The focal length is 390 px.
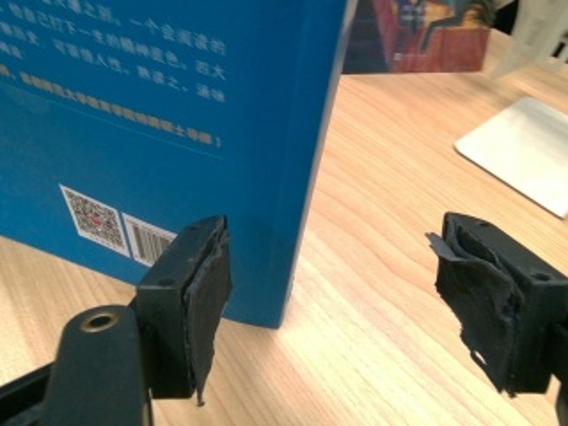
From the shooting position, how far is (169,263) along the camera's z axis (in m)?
0.073

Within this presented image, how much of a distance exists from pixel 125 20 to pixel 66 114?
4.1 centimetres

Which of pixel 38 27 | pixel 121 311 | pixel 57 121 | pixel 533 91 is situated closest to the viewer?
pixel 121 311

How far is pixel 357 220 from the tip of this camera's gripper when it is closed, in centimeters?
10.2

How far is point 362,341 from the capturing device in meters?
0.163

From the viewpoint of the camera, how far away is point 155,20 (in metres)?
0.088

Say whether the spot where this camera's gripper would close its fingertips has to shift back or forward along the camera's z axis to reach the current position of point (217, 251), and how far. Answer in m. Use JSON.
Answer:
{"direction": "back", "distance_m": 0.027}

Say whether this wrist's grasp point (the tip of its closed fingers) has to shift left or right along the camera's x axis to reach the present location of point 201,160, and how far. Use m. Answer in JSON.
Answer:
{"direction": "left", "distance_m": 0.038}

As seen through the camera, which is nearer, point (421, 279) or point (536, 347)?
point (536, 347)

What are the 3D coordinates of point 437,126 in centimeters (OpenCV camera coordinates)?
(11.5, -6.4, 28.3)

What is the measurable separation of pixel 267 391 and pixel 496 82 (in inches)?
13.37

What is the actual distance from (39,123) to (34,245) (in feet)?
0.249

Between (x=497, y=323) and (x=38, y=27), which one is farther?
(x=38, y=27)

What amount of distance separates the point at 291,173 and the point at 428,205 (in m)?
0.147

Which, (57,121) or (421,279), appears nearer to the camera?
(57,121)

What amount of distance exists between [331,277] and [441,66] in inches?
10.14

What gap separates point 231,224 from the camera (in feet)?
0.391

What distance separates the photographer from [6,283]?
165 mm

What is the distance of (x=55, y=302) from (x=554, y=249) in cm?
25.3

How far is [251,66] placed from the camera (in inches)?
3.46

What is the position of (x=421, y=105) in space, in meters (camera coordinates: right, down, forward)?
(0.110, -0.085, 0.301)

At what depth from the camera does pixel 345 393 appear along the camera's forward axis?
148 millimetres

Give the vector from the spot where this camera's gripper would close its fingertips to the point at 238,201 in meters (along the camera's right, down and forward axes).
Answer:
(-0.028, -0.012, 0.005)

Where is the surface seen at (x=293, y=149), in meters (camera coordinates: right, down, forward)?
(0.003, -0.016, 0.099)

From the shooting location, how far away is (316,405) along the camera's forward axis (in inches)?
5.66

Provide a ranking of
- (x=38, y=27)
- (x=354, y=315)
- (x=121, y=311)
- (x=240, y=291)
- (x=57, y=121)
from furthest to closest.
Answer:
(x=354, y=315)
(x=240, y=291)
(x=57, y=121)
(x=38, y=27)
(x=121, y=311)

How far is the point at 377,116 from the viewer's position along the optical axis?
11.14 inches
